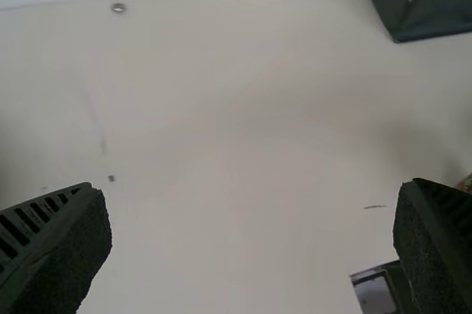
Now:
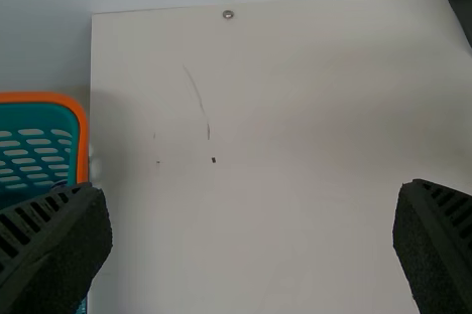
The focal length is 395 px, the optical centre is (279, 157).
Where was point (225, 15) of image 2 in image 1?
[115, 9]
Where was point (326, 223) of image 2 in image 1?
[245, 236]
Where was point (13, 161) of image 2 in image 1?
out of view
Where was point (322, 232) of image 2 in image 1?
[241, 247]
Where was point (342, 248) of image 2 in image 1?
[265, 260]
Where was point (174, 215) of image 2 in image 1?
hidden
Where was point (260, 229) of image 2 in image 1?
[172, 252]
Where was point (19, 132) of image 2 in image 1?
out of view
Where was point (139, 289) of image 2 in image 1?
out of view
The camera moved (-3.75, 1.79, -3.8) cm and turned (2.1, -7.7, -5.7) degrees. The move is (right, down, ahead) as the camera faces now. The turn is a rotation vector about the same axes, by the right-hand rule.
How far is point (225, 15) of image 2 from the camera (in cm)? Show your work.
Same point in image 1: (115, 9)
Lens distortion: small
Corrected for the turn = (115, 9) rotated by (-2.1, 7.7, 5.7) degrees = (190, 19)
Parallax in x = 190 − 225 = -35 px
Pixels from centre = 190 − 279 = -89 px
Depth = (focal length × move right − pixels from centre × move ahead) ÷ parallax = (395 × (-3.75) − (-89) × (-3.8)) ÷ (-35) = (-1481.25 − 338.2) ÷ (-35) = -1819.45 ÷ (-35) = 52.0 cm
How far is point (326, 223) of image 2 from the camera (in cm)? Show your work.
Same point in image 1: (245, 236)
Lens distortion: small
Corrected for the turn = (245, 236) rotated by (-2.1, 7.7, 5.7) degrees = (290, 250)
Parallax in x = 290 − 326 = -36 px
Pixels from centre = 290 − 279 = 11 px
Depth = (focal length × move right − pixels from centre × move ahead) ÷ parallax = (395 × (-3.75) − 11 × (-3.8)) ÷ (-36) = (-1481.25 − (-41.8)) ÷ (-36) = -1439.45 ÷ (-36) = 40.0 cm
